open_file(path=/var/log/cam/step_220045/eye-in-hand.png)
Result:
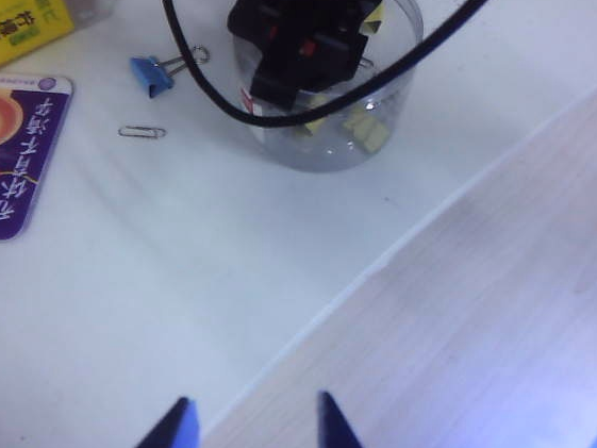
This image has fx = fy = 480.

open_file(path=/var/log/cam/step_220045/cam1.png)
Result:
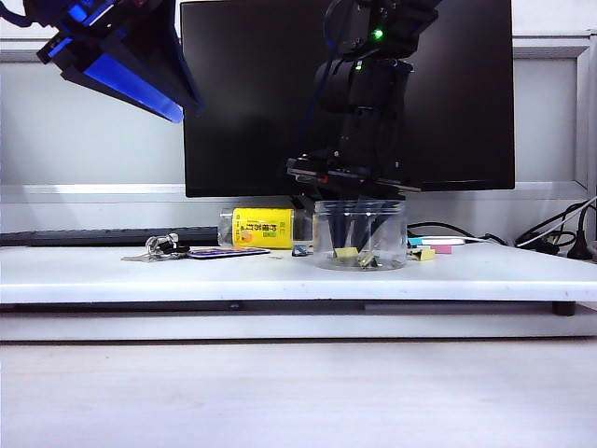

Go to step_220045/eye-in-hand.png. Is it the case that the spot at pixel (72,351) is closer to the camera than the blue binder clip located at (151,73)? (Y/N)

Y.

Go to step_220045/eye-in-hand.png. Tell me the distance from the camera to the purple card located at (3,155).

~27.9 centimeters.

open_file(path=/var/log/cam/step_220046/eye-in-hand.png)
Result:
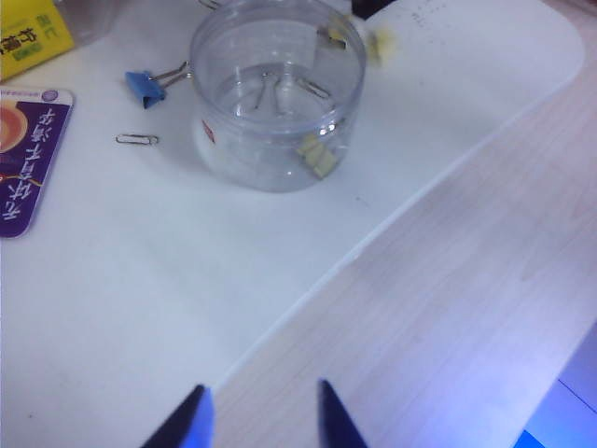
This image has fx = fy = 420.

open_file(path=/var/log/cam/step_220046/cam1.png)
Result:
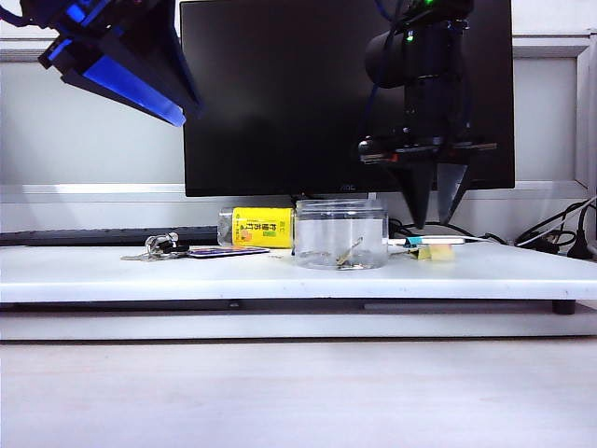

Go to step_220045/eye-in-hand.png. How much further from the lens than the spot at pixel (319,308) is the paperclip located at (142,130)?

~4.1 centimeters.

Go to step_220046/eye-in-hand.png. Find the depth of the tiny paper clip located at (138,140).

~28.4 centimeters.

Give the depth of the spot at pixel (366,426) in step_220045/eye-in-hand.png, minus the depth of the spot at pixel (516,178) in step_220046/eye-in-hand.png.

-7.7 centimeters.

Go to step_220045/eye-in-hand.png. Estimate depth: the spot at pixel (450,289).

~31.9 centimeters.

